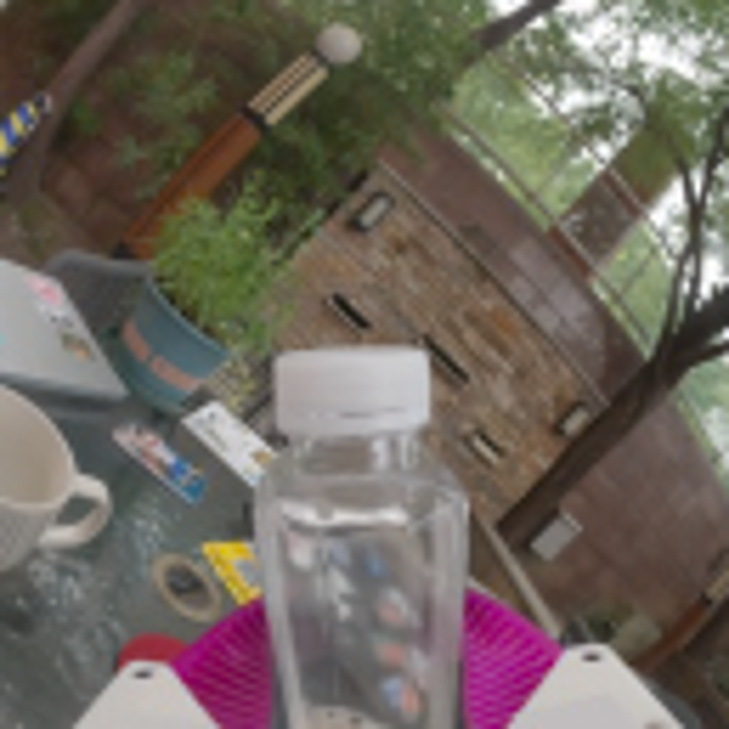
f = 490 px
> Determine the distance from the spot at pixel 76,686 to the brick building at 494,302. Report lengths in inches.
138.9
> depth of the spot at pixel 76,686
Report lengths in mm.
186
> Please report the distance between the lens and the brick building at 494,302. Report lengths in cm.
348.2
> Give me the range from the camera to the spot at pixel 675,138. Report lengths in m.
3.161
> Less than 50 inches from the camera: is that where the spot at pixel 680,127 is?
No
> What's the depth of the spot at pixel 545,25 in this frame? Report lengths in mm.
3087
